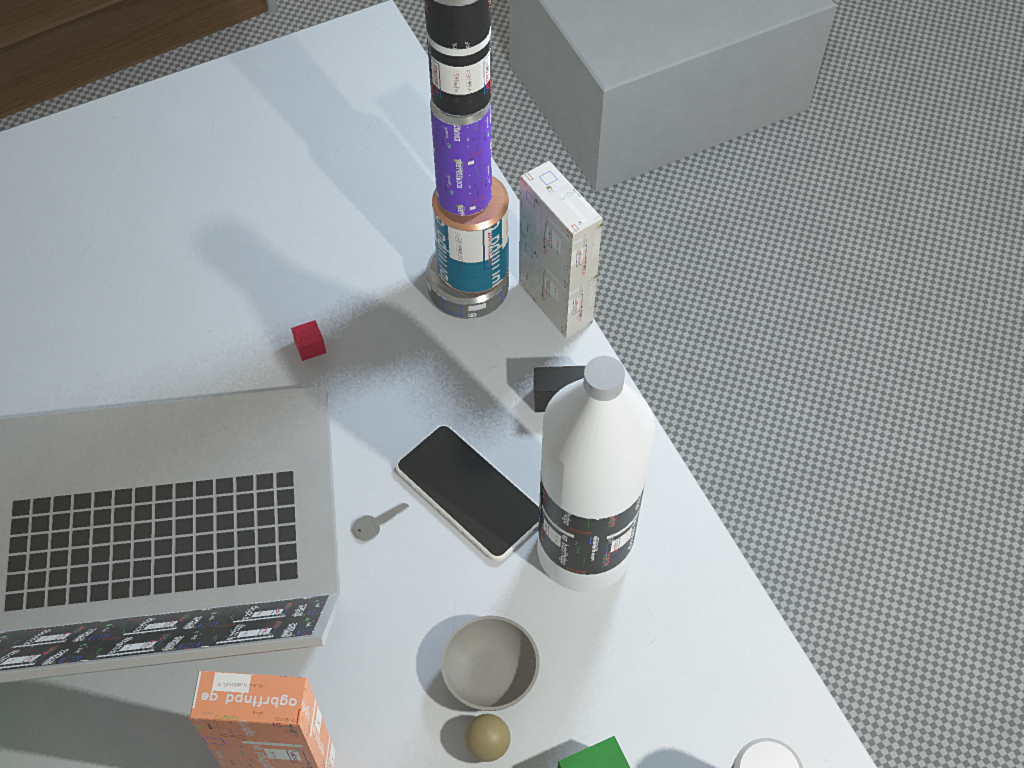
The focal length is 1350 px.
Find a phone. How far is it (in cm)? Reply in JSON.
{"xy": [470, 492], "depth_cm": 127.7}
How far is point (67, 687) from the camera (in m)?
1.186
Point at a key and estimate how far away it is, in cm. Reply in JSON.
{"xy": [374, 524], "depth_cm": 126.5}
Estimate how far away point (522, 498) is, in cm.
127.4
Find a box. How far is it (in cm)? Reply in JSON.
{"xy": [260, 721], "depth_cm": 97.7}
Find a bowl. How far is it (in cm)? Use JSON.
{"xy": [490, 663], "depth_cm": 119.4}
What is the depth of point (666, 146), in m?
2.355
